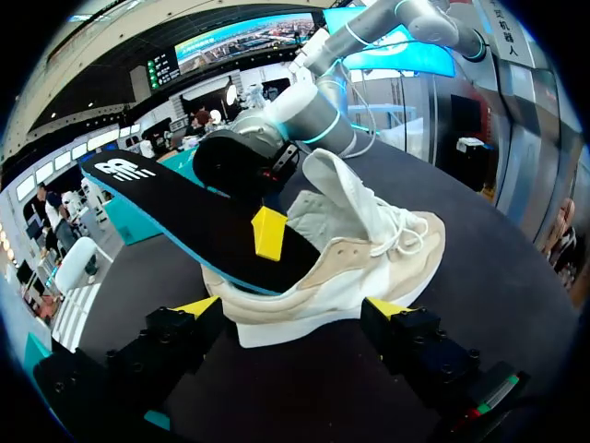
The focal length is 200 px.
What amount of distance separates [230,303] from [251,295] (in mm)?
21

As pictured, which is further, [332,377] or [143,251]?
[143,251]

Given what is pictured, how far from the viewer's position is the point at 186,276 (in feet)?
0.953

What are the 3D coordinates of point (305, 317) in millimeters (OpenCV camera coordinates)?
(11, 81, 161)

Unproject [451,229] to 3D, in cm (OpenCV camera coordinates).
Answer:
(26.9, 0.6, 25.2)

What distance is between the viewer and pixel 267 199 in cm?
17.9

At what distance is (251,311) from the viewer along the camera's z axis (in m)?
0.145

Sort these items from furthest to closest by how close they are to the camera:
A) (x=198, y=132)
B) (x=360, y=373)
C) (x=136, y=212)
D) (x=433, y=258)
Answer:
1. (x=198, y=132)
2. (x=136, y=212)
3. (x=433, y=258)
4. (x=360, y=373)

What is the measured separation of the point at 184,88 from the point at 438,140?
24.463 feet

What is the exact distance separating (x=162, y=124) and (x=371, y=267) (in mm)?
7274

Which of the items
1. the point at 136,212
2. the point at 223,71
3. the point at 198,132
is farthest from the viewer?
the point at 223,71

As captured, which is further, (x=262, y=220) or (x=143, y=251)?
(x=143, y=251)

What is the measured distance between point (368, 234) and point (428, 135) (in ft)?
6.530

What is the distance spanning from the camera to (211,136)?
0.185m

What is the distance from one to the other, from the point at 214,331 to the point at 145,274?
347 mm

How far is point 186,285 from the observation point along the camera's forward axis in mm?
272

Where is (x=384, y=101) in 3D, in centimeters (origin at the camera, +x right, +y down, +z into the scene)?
(185.9, -251.6, 305.3)

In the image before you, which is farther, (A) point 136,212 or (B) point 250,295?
(A) point 136,212

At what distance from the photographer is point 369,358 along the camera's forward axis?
0.149m

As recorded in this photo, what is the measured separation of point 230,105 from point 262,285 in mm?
7091

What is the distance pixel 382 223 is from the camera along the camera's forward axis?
0.478 ft

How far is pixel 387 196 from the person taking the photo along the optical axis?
36.6 centimetres

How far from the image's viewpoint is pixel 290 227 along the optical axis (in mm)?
203
